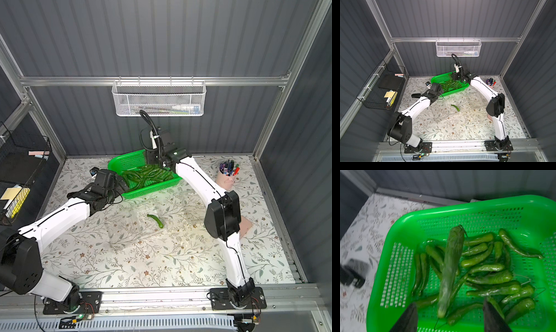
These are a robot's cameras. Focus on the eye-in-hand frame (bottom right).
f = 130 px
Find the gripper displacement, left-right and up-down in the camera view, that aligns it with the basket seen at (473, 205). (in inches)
right: 1.8, then up: 0.4
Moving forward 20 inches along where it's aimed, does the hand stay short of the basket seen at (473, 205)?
Nope.
